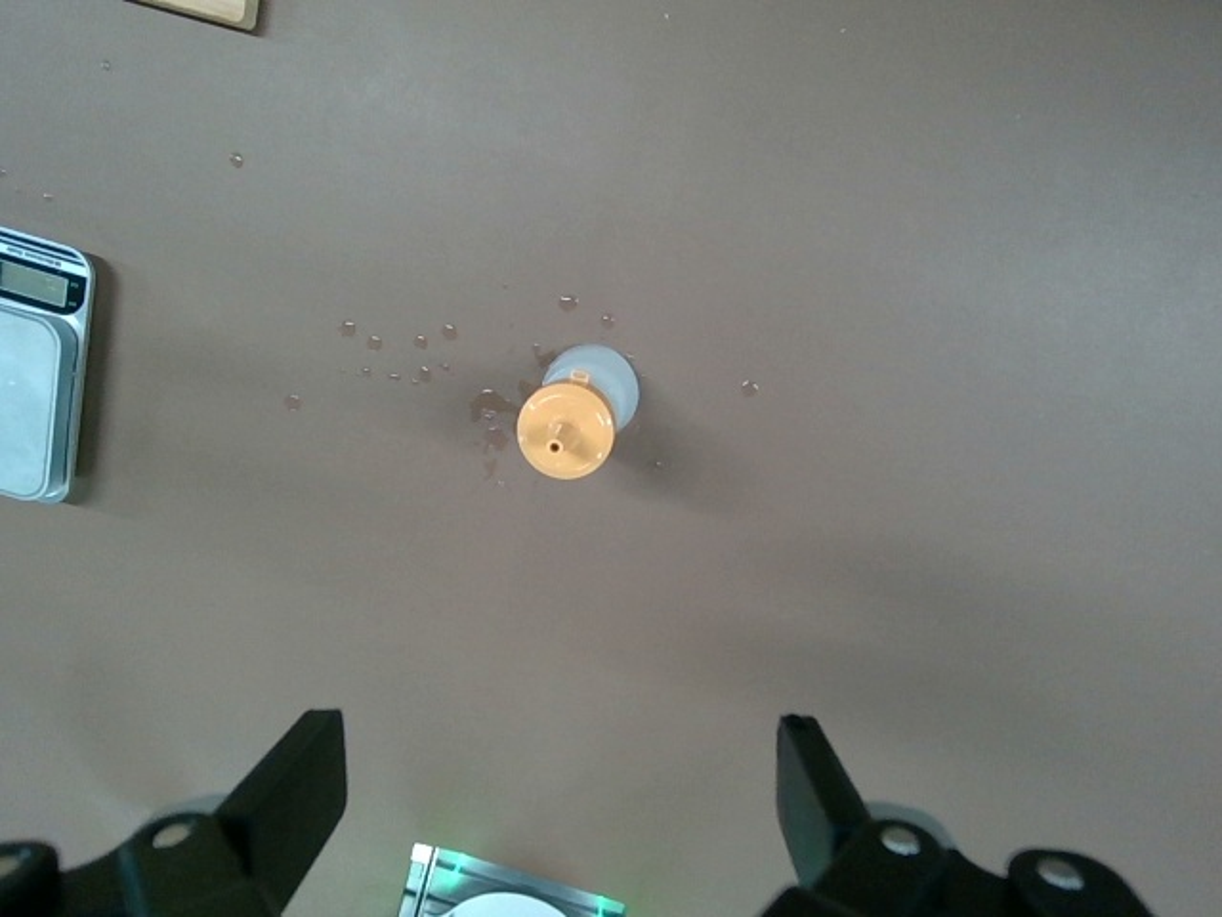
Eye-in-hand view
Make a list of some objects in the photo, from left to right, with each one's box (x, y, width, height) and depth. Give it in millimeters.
1. silver digital scale: [0, 227, 94, 275]; 550 mm
2. bottle with orange cap: [517, 344, 123, 136]; 393 mm

